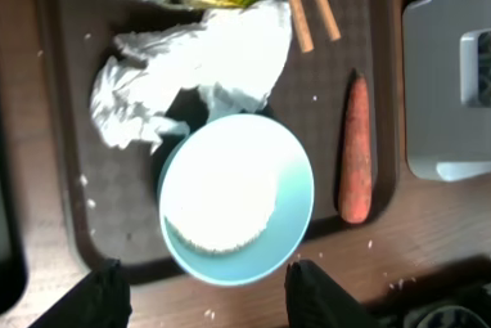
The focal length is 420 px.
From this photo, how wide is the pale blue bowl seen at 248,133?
Around 11.4 cm

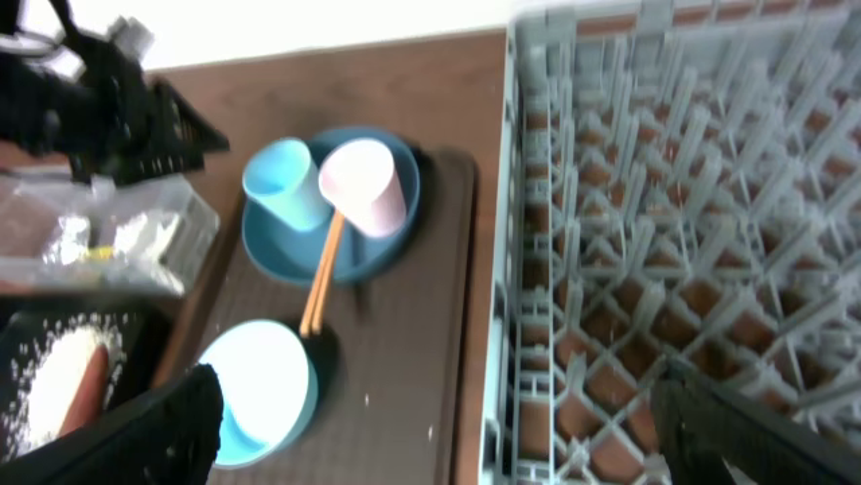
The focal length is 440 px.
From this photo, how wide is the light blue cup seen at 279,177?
Around 6.7 cm

